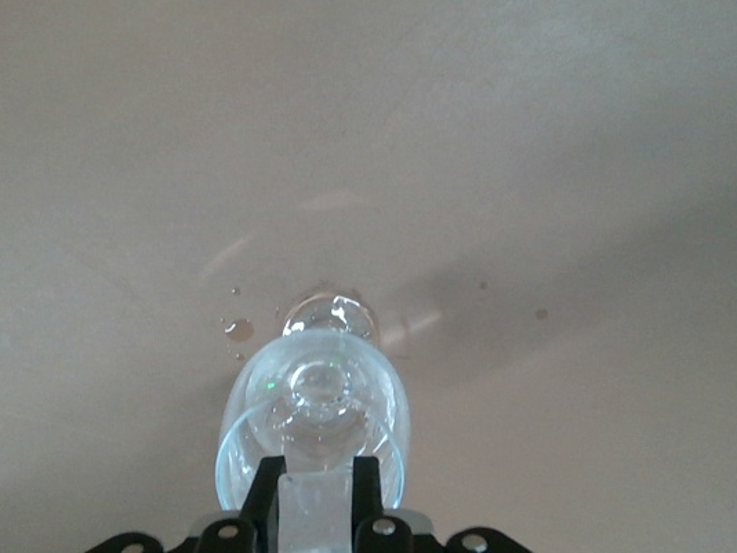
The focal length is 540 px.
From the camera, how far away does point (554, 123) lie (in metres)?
0.357

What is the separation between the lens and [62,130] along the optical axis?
1.144 ft

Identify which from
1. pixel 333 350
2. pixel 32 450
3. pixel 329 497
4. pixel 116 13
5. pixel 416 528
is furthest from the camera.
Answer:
pixel 32 450

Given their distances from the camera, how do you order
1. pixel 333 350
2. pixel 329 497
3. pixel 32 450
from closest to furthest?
pixel 329 497 → pixel 333 350 → pixel 32 450

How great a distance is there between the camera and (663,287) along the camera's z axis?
0.372 meters

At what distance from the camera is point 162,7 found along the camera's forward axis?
34.2 centimetres

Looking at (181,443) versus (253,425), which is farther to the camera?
(181,443)

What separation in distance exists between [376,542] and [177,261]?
0.291 m

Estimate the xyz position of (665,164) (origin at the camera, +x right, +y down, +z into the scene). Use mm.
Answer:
(199, -75, 362)

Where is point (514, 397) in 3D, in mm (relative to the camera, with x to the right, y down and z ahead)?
(103, 86, 378)

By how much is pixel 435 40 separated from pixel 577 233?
0.159m

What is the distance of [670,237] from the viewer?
1.208ft

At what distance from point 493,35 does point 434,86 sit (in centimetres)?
5.0

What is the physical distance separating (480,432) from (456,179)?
0.585 ft

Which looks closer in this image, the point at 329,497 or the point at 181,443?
the point at 329,497

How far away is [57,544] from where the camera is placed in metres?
0.382

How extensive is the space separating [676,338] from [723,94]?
0.165m

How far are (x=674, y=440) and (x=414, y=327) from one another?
20.7cm

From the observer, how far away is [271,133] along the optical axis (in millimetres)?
353

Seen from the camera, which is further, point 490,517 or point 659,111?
point 490,517

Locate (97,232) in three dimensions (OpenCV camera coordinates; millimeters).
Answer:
(-184, -30, 357)

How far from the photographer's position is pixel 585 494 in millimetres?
388

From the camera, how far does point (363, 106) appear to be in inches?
13.88
